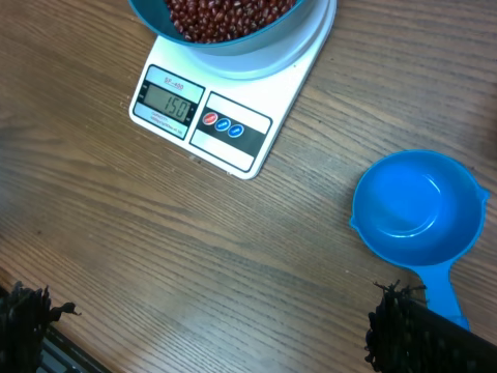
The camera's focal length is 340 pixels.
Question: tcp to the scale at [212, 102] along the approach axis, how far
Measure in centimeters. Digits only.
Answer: 25.7

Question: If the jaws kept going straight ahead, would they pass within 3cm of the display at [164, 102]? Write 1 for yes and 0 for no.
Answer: 0

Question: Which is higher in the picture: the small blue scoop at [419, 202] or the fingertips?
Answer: the small blue scoop at [419, 202]

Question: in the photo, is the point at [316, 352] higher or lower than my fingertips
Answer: lower

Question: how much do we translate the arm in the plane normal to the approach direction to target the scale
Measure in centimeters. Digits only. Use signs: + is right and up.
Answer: (-0.4, 0.9)

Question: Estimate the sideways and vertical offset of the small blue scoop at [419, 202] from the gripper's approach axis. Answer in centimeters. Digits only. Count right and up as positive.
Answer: (17.3, -6.0)

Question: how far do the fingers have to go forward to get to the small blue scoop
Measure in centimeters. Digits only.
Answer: 18.2

